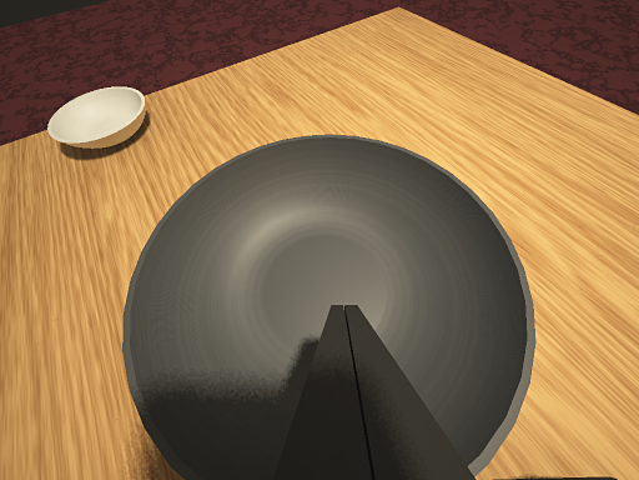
[request] how far away is the bowl located at (278, 280) from the spot at pixel (206, 151)
Use cm.
[reply] 14.6 cm.
[request] Need the closer of the spot at pixel (483, 178) and the bowl located at (278, 280) to the camera.
[reply] The bowl located at (278, 280).
[request] Which has the larger distance to the camera, the spot at pixel (496, 109) or the spot at pixel (338, 189)?
[reply] The spot at pixel (496, 109).
[request] Which is at less depth: the spot at pixel (403, 294) or the spot at pixel (150, 66)?
[reply] The spot at pixel (403, 294).
